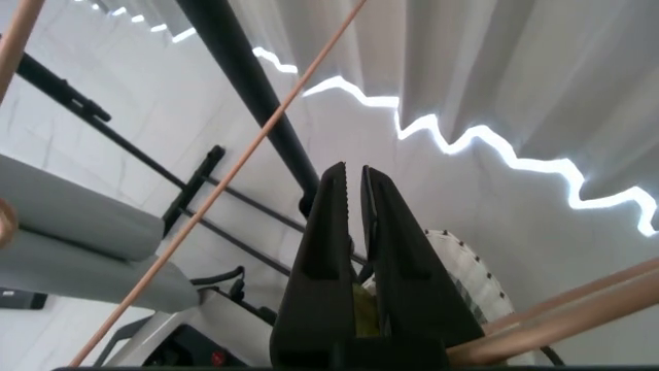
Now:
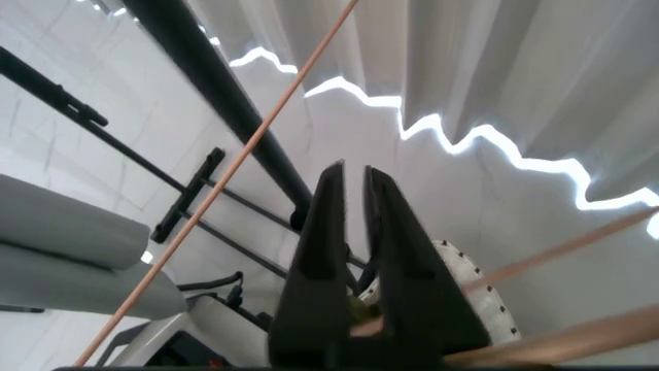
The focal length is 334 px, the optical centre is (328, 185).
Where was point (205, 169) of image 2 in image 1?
[205, 167]
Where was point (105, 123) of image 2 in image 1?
[108, 118]
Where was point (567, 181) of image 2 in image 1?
[561, 181]
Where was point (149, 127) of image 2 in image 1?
[149, 125]
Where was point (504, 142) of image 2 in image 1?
[499, 143]
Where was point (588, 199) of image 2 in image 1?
[581, 198]
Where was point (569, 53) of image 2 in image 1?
[563, 54]
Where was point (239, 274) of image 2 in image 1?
[240, 269]
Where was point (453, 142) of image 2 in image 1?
[449, 142]
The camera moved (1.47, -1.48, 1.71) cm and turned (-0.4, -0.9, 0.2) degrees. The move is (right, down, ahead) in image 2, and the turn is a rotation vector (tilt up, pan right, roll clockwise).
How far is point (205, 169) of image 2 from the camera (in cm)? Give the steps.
Same point in image 1: (205, 167)
Lens distortion: small
Without the rotation = (205, 167) rotated by (0.4, 0.9, -0.2) degrees = (211, 165)
Parallax in x = 211 − 205 = 6 px, too small to triangulate
Estimated depth ≈ 124.4 cm
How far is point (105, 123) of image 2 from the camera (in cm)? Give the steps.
Same point in image 1: (108, 118)
Lens distortion: small
Without the rotation = (108, 118) rotated by (0.4, 0.9, -0.2) degrees = (115, 117)
Parallax in x = 115 − 105 = 10 px
Pixels from centre = 115 − 328 = -213 px
Depth = (focal length × move right − pixels from centre × move ahead) ÷ parallax = (334 × 1.47 − (-213) × 1.71) ÷ 10 = (490.98 − (-364.23)) ÷ 10 = 855.21 ÷ 10 = 85.5 cm
